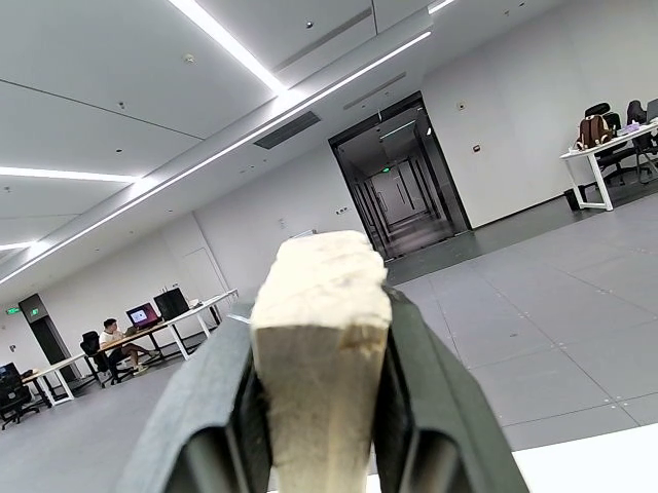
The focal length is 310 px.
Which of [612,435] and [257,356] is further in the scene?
[612,435]

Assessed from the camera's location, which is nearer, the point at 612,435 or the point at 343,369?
the point at 343,369

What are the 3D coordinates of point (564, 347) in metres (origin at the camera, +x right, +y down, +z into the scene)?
(1.142, 0.397, 1.503)

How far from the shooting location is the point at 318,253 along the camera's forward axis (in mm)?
84

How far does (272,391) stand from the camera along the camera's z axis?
64 millimetres

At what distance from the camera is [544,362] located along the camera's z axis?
146.7cm

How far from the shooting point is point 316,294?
0.215 ft

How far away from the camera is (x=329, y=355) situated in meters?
0.06

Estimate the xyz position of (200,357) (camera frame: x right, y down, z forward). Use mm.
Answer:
(-26, 19, 64)

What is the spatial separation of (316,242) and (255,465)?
55mm

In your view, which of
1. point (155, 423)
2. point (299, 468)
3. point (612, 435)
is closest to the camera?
point (155, 423)

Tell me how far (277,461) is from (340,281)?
0.144 ft

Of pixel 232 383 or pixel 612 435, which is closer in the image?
pixel 232 383

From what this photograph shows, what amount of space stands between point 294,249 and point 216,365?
3.9cm

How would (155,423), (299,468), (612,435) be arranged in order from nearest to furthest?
1. (155,423)
2. (299,468)
3. (612,435)

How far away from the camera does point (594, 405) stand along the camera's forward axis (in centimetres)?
114.8

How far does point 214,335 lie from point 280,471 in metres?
0.04

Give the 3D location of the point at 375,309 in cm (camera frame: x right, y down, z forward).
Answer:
(0.9, 0.9, 6.1)

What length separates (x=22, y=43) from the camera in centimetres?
156.1

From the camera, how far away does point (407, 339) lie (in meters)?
0.06

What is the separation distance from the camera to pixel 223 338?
68 millimetres

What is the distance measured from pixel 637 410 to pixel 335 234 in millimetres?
1520

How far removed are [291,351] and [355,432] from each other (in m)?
0.03
